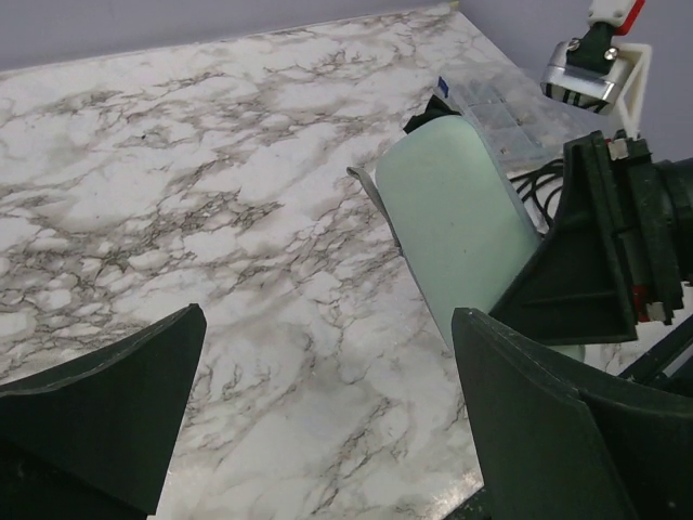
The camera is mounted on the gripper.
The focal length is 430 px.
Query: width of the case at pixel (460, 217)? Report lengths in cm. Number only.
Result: 7.7
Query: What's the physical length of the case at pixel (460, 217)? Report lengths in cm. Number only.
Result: 11.5
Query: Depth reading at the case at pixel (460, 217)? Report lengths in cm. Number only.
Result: 25.0
